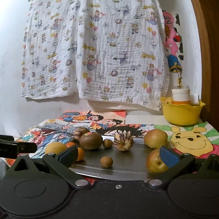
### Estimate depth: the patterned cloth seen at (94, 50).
57.8 centimeters, roughly.

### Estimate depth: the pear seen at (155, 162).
20.0 centimeters, roughly.

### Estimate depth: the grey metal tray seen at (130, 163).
27.8 centimeters, roughly.

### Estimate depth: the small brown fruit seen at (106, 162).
25.4 centimeters, roughly.

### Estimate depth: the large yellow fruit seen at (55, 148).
25.5 centimeters, roughly.

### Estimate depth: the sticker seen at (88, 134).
33.6 centimeters, roughly.

